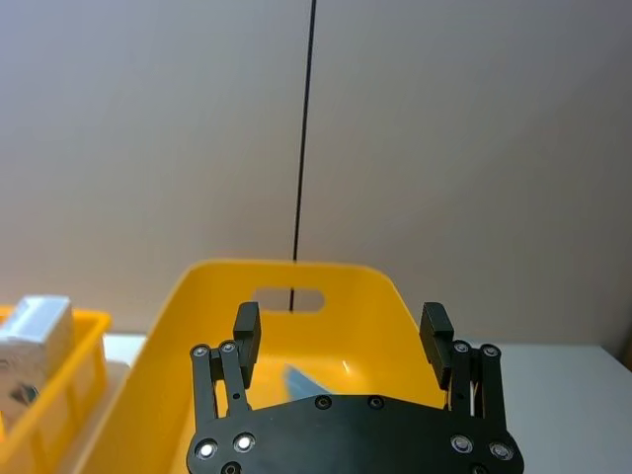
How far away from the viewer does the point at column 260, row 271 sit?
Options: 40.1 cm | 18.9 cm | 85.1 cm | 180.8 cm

40.1 cm

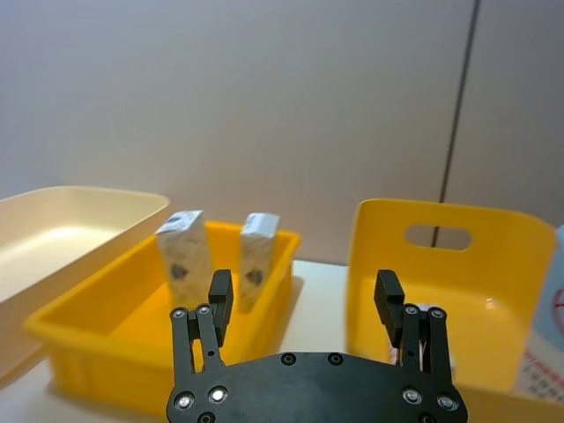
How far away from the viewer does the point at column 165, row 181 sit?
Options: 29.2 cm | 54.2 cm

54.2 cm

